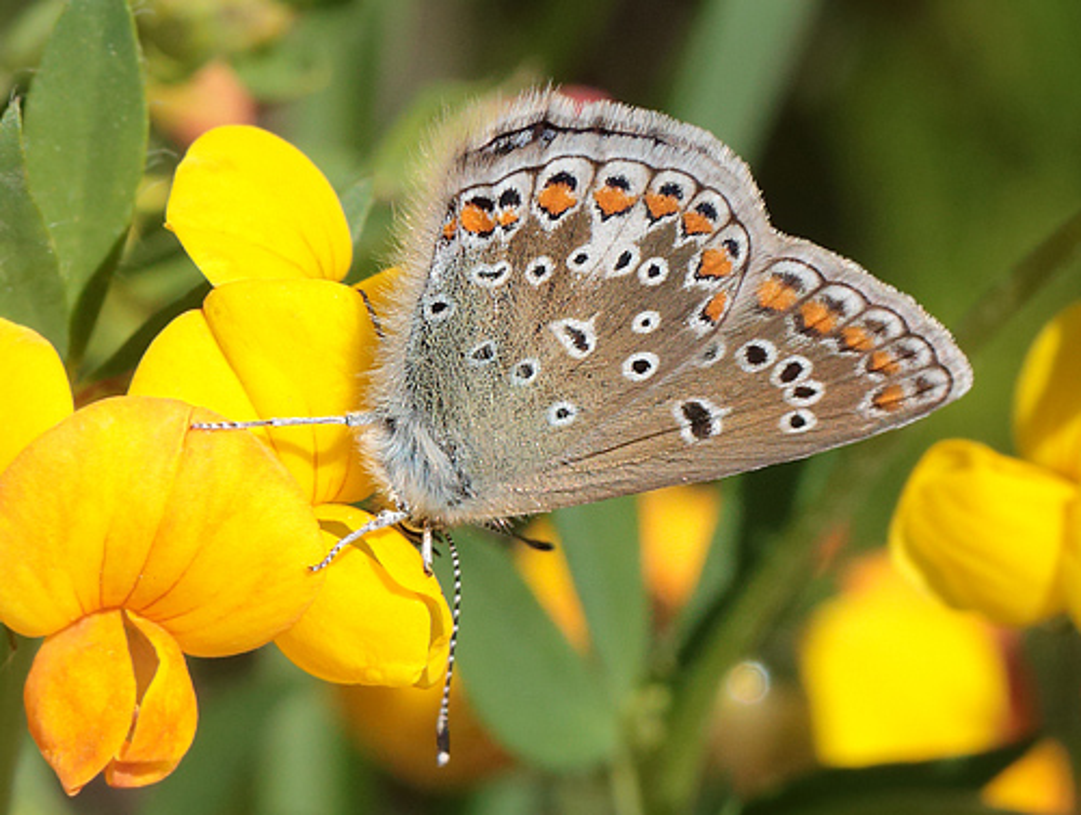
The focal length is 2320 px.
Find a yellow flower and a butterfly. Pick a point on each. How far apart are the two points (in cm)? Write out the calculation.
Yellow flower: pixel (297, 372), depth ≈ 6.0 cm
Butterfly: pixel (619, 325), depth ≈ 6.7 cm
Difference in the image plane ≈ 0.9 cm
Depth difference = 6.7 - 6.0 = 0.7 cm
Distance = sqrt(difference in the image plane^2 + depth difference^2) = sqrt(0.9^2 + 0.7^2) = 1.1 cm
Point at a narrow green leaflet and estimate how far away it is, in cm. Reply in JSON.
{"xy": [526, 669], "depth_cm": 7.4}
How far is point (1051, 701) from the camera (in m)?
0.087
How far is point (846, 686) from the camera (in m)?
0.087
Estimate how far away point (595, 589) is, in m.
0.077
